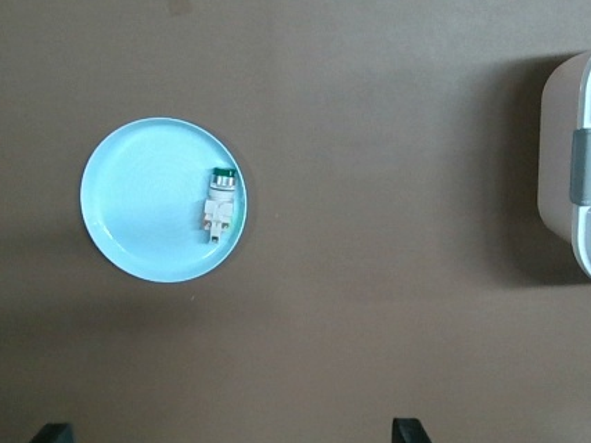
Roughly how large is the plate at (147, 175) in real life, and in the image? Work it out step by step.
Physical size ≈ 18.5 cm
Opposite edges: (80, 200), (245, 200)
Apparent size = 245 − 80 = 165 px
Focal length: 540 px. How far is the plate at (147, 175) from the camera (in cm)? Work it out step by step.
Distance from the camera = focal length × physical size / apparent size = 540 × 18.5 / 165 = 60.5 cm
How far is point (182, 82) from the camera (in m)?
0.580
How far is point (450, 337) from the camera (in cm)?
63.9
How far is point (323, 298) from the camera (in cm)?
63.2
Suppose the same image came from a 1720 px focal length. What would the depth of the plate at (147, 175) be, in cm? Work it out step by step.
Distance from the camera = focal length × physical size / apparent size = 1720 × 18.5 / 165 = 192.8 cm
